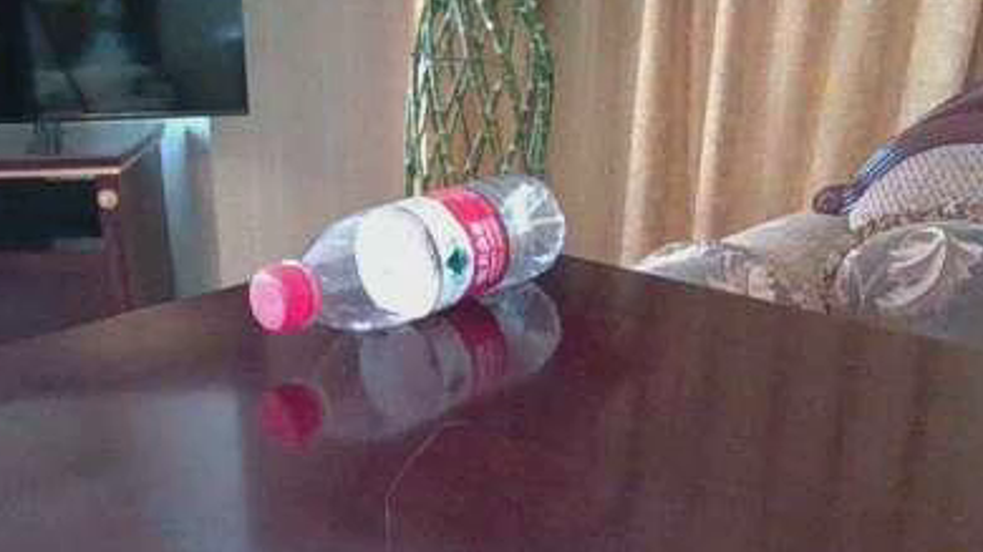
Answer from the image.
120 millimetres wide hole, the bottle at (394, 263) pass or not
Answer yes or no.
yes

